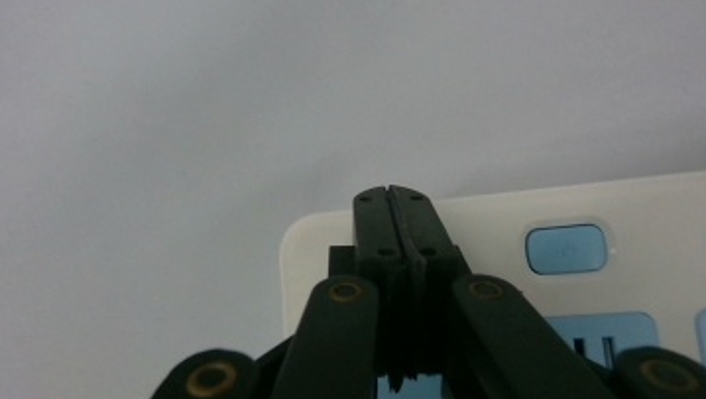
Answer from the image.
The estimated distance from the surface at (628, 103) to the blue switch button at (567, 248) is 6.1cm.
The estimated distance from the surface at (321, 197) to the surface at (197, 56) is 7.5cm.
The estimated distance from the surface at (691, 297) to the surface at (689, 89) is 6.9cm.
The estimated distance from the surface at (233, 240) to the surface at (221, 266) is 1.0cm.
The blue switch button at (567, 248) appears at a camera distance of 10.5cm.
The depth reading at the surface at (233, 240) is 15.5cm.
